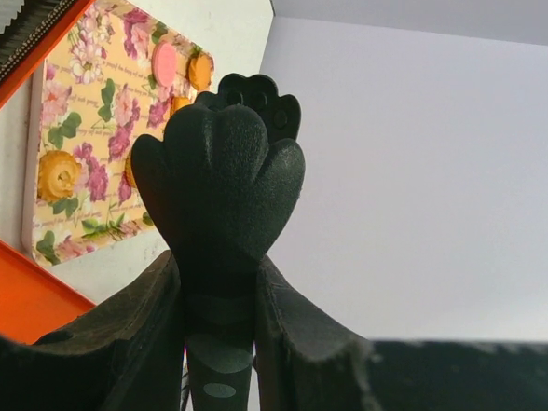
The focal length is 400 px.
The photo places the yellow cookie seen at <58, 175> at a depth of 292 mm.
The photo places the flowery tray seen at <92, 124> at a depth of 328 mm.
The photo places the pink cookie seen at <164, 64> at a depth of 415 mm.
